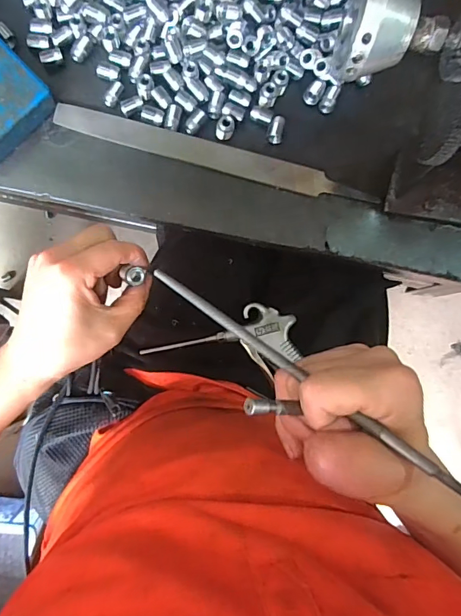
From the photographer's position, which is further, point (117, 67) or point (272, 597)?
point (117, 67)

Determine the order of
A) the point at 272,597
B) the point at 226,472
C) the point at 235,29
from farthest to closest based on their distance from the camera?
1. the point at 235,29
2. the point at 226,472
3. the point at 272,597

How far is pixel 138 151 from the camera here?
383mm

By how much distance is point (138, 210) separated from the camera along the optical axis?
389mm

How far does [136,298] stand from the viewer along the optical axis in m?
0.30

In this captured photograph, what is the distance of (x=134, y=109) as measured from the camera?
37.6 centimetres

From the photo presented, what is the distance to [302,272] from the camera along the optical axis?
483mm

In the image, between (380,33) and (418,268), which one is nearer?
(380,33)

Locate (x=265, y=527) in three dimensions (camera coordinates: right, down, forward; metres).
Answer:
(0.020, 0.135, 0.270)

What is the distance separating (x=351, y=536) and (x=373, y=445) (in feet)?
0.32

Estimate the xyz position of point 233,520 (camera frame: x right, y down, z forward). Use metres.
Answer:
(0.000, 0.134, 0.274)

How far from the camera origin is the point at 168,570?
0.752 ft

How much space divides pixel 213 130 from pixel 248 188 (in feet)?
0.20

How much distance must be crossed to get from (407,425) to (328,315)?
261 millimetres

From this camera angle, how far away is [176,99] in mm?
381

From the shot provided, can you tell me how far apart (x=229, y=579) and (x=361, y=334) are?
287 millimetres

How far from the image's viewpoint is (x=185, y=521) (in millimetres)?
266

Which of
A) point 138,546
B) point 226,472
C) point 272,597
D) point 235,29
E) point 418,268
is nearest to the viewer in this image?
point 272,597

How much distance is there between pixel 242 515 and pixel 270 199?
0.867 feet

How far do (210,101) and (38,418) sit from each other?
0.36 meters

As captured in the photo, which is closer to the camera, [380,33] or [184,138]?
[380,33]

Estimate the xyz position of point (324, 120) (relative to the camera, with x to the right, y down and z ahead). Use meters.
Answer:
(0.084, -0.174, 0.411)

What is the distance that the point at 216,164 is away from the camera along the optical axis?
394mm
